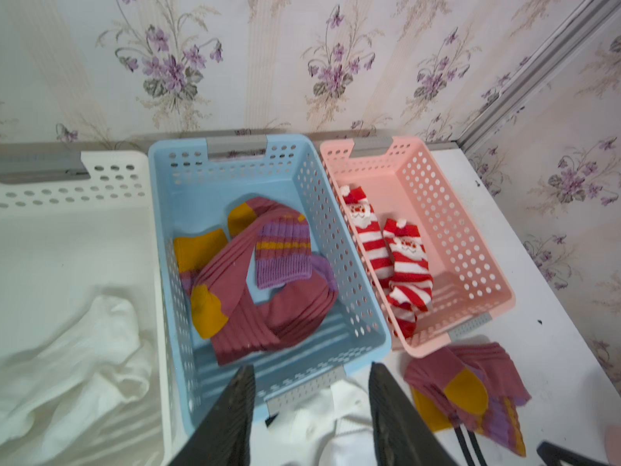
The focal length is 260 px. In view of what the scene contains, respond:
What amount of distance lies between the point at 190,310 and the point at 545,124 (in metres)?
0.741

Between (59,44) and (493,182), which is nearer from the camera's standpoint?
(59,44)

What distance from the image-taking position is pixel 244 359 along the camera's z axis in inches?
12.29

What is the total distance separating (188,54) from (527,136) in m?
0.682

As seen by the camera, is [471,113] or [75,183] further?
[471,113]

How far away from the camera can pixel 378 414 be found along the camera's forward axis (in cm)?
8.5

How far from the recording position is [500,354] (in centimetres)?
39.2

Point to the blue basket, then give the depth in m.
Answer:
[196, 174], 0.363 m

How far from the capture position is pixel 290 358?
1.070ft

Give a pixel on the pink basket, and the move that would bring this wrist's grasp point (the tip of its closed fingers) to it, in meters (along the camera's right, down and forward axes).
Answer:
(450,226), offset (0.236, -0.060, 0.344)

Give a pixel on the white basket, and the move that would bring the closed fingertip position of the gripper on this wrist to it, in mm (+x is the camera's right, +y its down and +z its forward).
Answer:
(47, 193), offset (-301, -91, 204)

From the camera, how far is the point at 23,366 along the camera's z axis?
0.795 feet

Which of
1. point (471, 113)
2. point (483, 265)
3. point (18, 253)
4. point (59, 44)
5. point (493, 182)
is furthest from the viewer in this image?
point (493, 182)

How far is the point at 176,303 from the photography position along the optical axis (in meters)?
0.264

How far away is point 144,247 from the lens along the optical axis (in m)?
0.336

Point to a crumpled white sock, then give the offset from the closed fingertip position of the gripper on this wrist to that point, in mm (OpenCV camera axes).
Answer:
(78, 363), offset (-215, 63, 149)

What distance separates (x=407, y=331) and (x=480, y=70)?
0.492 meters

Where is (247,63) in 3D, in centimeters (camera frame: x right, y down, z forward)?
(-8.4, -21.1, 34.6)

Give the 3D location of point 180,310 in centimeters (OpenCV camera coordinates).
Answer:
(-13.5, 7.5, 27.4)

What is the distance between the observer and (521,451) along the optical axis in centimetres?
33.0

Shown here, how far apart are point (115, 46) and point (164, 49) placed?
0.152 feet
